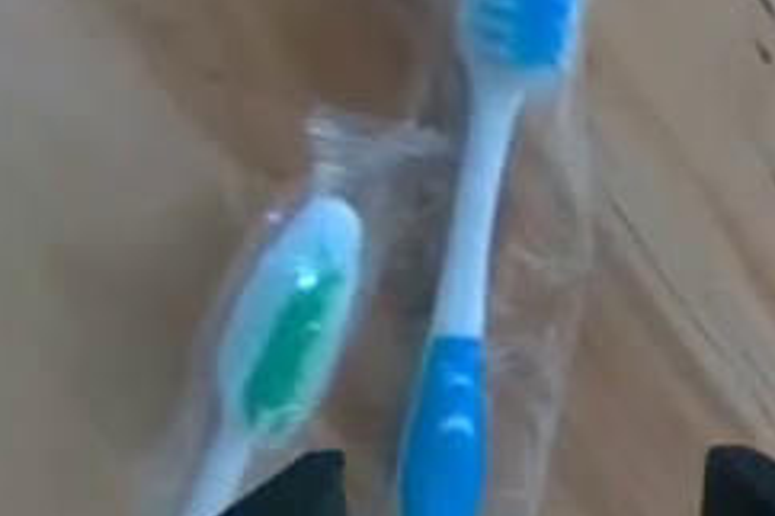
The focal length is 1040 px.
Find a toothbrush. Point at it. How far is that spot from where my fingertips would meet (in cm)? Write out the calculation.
Where the fingertips would meet: at (544, 481), depth ≈ 10.9 cm
Toothbrush: at (289, 312), depth ≈ 13.5 cm
Ahead = object depth - fingertip depth = 13.5 - 10.9 = 2.6 cm
Right of the fingertips ≈ -3.1 cm
Down from the fingertips ≈ -1.8 cm
Total distance = √(ahead² + right² + down²) = √(2.6² + (-3.1)² + (-1.8)²) = 4.4 cm
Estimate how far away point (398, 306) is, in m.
0.14
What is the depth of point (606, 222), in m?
0.14
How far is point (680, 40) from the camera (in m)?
0.14
